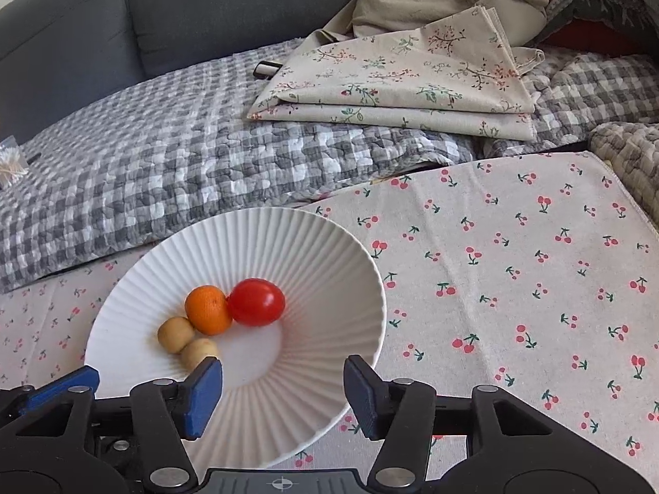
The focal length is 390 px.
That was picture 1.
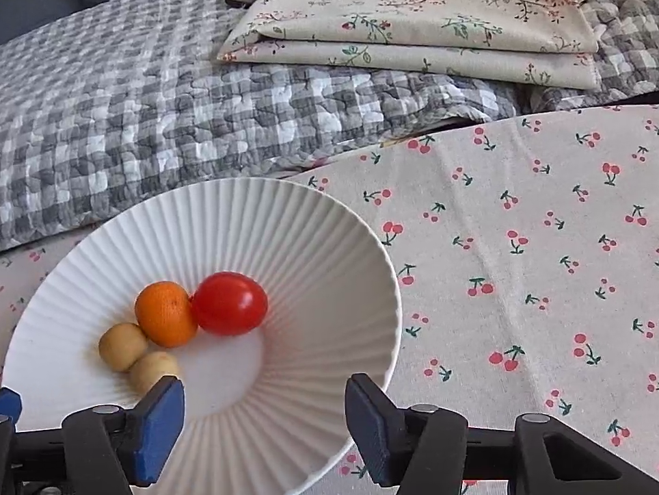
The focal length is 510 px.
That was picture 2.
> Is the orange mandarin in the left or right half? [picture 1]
left
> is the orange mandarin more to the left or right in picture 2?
left
